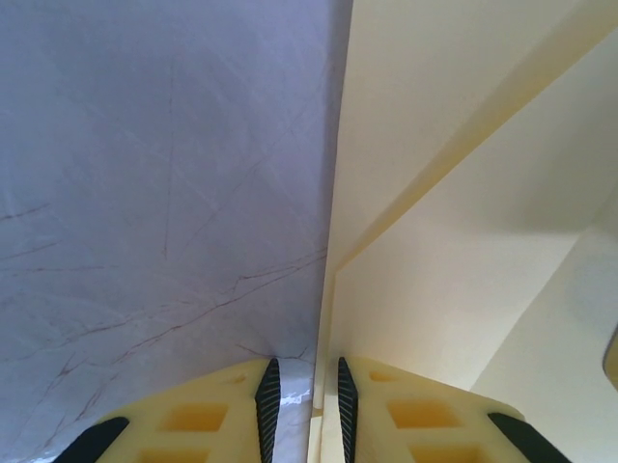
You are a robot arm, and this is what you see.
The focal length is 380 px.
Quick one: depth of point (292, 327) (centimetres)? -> 8.9 cm
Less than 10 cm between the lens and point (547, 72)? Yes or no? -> yes
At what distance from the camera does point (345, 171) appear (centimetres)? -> 7.7 cm
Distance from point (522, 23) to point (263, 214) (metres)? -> 0.064 m
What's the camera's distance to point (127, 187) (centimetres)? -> 6.6 cm
